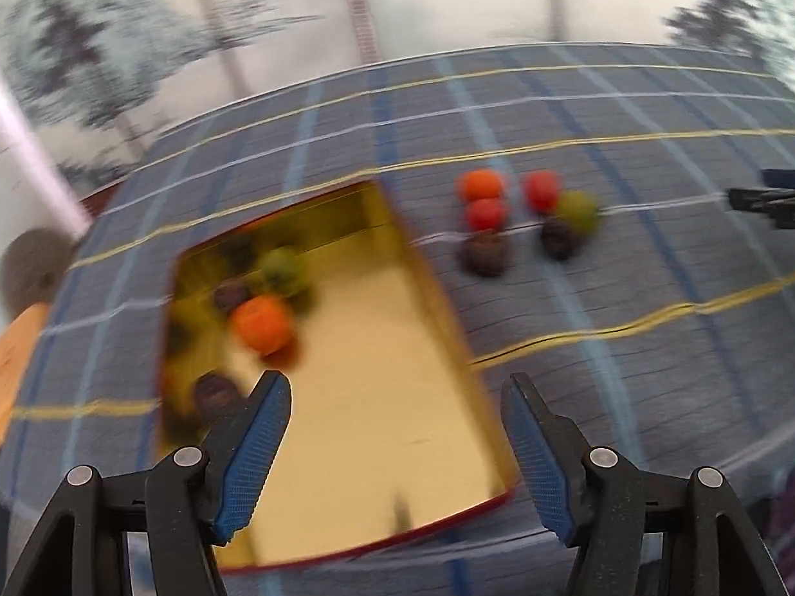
Input: In the real world, how wide is the dark brown fruit at 482,252? Reply in plain English.
Output: About 3.4 centimetres across.
Input: Estimate the distance from the camera to the dark brown fruit at 482,252. Reply in plain English.
Output: Approximately 26.2 centimetres.
Input: Find the depth of the green fruit at 579,208. Reply in plain English.
Output: 25.8 centimetres from the camera.
